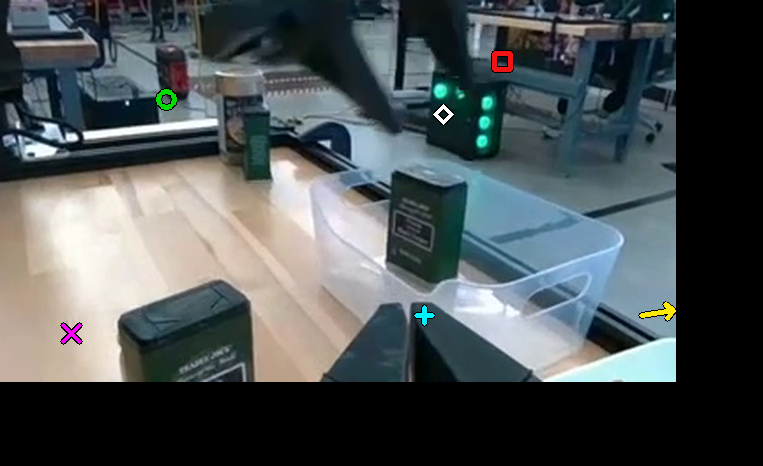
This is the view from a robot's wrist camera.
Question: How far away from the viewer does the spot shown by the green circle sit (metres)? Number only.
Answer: 4.42

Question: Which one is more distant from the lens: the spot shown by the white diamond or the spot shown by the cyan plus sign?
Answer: spot shown by the white diamond

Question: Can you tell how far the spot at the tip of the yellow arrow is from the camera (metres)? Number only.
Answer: 2.08

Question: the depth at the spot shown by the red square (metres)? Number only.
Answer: 3.73

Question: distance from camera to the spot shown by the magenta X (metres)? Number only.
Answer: 0.38

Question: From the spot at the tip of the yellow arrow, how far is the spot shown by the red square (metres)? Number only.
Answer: 2.09

